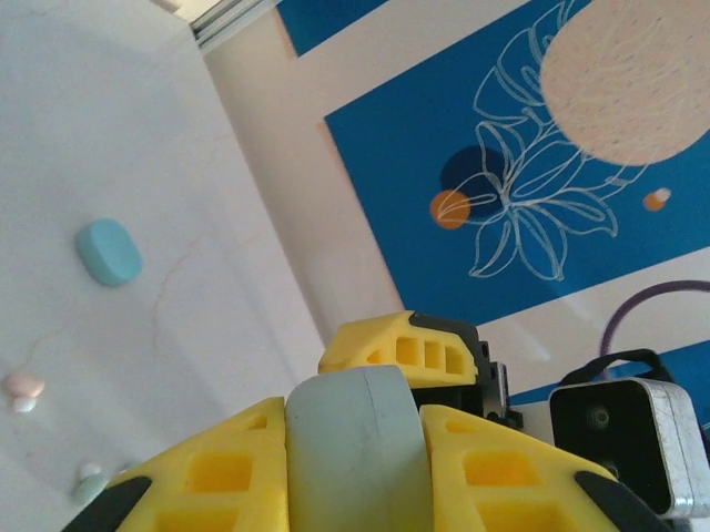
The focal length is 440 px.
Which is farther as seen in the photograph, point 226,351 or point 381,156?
point 381,156

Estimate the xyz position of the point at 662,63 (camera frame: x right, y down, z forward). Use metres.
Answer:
(0.414, -0.272, 0.582)

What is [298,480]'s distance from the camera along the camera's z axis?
74mm

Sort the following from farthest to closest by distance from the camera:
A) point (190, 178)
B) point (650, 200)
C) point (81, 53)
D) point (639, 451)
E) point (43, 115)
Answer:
point (650, 200), point (190, 178), point (81, 53), point (43, 115), point (639, 451)

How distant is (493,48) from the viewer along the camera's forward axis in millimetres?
641

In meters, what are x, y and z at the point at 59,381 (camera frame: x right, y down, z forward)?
(-0.220, 0.087, 0.321)

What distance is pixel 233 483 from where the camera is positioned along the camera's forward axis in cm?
7.1

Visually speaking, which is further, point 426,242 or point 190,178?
point 426,242

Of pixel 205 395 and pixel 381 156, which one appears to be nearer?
pixel 205 395

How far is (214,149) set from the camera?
635 mm

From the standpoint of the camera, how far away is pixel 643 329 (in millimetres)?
627

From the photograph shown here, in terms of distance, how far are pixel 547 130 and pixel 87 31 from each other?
606mm

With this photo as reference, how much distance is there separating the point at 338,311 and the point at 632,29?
60.2 centimetres

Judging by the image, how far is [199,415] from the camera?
1.394 feet

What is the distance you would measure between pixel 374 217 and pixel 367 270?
3.58 inches

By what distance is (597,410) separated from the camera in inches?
6.05

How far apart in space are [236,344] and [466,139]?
451mm

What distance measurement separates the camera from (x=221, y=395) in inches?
18.13

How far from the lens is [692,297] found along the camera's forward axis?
60.5 cm

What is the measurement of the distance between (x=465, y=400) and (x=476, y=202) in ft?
1.692

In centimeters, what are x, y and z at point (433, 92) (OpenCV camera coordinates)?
(12.0, -26.9, 67.6)

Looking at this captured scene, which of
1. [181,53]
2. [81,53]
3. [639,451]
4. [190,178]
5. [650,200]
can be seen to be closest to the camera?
[639,451]

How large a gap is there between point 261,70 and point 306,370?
0.520 metres
